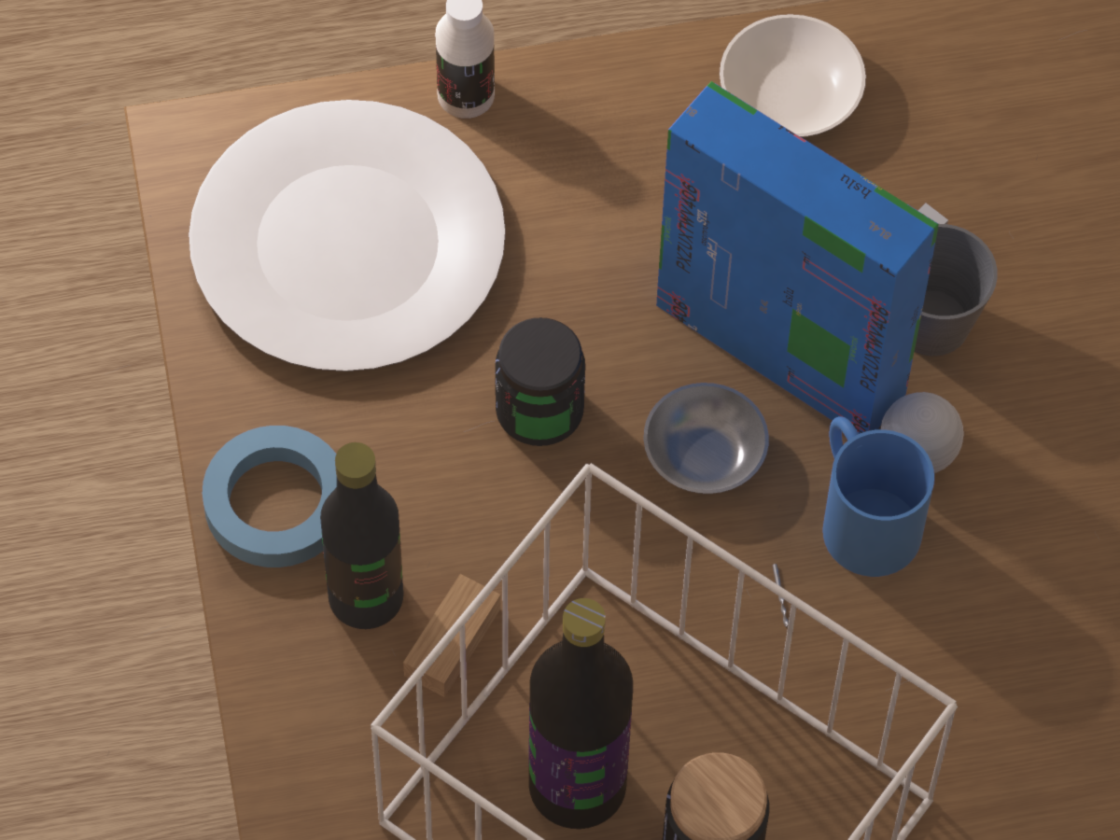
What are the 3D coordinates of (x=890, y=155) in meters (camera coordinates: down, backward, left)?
(-0.225, -3.167, -0.281)

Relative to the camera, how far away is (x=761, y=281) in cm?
294.4

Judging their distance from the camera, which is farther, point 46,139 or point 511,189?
point 46,139

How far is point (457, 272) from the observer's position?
10.155 ft

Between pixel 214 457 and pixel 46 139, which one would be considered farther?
pixel 46 139

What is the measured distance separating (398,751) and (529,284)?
43.4 cm

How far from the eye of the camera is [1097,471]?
119.11 inches

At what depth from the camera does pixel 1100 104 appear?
125.74 inches

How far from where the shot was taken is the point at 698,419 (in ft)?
9.966

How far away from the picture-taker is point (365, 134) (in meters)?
3.157

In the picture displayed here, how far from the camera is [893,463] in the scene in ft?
9.731

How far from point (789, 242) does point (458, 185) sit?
1.239ft

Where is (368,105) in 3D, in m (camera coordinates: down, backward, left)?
(-0.266, -3.162, 0.162)

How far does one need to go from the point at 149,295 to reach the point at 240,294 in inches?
39.09

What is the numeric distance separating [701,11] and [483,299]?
1.244 meters

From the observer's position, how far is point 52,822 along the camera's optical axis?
3764mm
